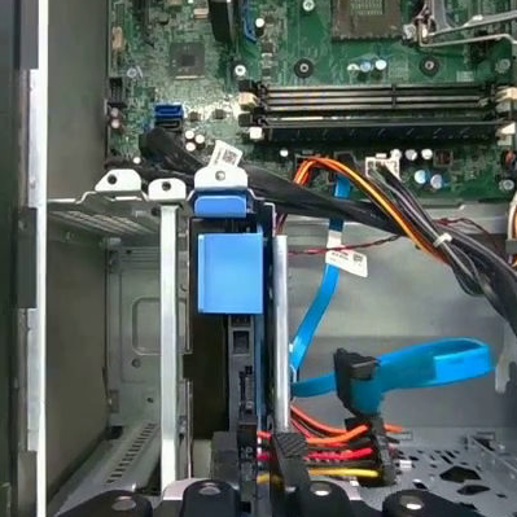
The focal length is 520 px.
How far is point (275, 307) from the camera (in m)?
0.177
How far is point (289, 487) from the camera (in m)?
0.121
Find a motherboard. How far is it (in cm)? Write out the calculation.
Position in the image: (279, 51)
Edges: (110, 71), (515, 71)
Size in pixels = 515 - 110 = 405 px
Real size ~ 24.3 cm
Depth = focal length * real size / size in pixels = 520 * 24.3 / 405 = 31.2 cm
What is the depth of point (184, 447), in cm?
17.2
